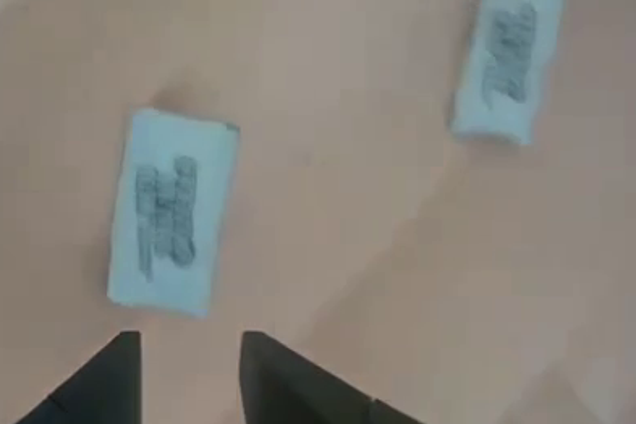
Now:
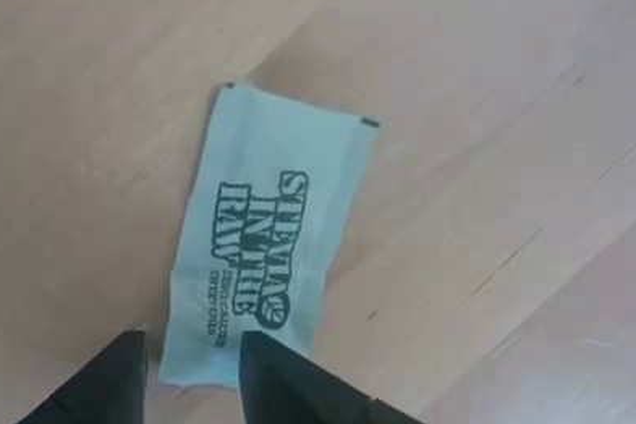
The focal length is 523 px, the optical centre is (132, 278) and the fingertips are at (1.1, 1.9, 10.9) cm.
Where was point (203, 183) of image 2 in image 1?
[126, 173]
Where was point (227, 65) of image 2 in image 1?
[136, 97]
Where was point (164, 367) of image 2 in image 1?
[111, 291]
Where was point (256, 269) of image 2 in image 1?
[168, 225]
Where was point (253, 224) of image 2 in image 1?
[162, 196]
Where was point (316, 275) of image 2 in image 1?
[210, 230]
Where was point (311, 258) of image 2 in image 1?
[205, 216]
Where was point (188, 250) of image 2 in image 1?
[121, 215]
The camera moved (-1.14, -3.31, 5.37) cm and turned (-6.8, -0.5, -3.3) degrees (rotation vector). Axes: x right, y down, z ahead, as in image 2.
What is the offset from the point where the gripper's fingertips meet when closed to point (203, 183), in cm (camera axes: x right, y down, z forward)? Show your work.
Match in image 1: (126, 173)
Lens distortion: small
Without the rotation = (126, 173) rotated by (6.8, 0.5, 3.3) degrees = (139, 107)
Shift in y = 107 - 183 = -76 px
Pixels from centre = 107 - 278 = -171 px
Depth = (focal length · move down - pixels from centre · move ahead) / shift = (523 · (-3.31) - (-171) · 5.37) / (-76) = (-1731.13 - (-918.27)) / (-76) = -812.86 / (-76) = 10.7 cm
Right of the camera = (x - centre x) · depth / focal length = (203 - 132) · 10.7 / 523 = 1.5 cm
Down from the camera = (y - centre y) · depth / focal length = (183 - 278) · 10.7 / 523 = -1.9 cm
Offset = (right, down, depth) - fingertips = (1.5, -1.9, 10.7) - (1.1, 1.9, 10.9) = (0.4, -3.8, -0.2) cm
Between the fingers? no
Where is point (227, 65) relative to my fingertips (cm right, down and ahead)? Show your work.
Match in image 1: (136, 97)
Lens distortion: small
Without the rotation = (136, 97) rotated by (6.8, 0.5, 3.3) degrees = (154, 25)
Shift in x = 154 - 227 = -73 px
Pixels from centre = 154 - 132 = 22 px
Depth = (focal length · move right - pixels from centre · move ahead) / shift = (523 · (-1.14) - 22 · 5.37) / (-73) = (-596.22 - 118.14) / (-73) = -714.36 / (-73) = 9.8 cm
Right of the camera = (x - centre x) · depth / focal length = (227 - 132) · 9.8 / 523 = 1.8 cm
Down from the camera = (y - centre y) · depth / focal length = (65 - 278) · 9.8 / 523 = -4.0 cm
Offset = (right, down, depth) - fingertips = (1.8, -4.0, 9.8) - (1.1, 1.9, 10.9) = (0.7, -5.9, -1.1) cm
Between the fingers? no
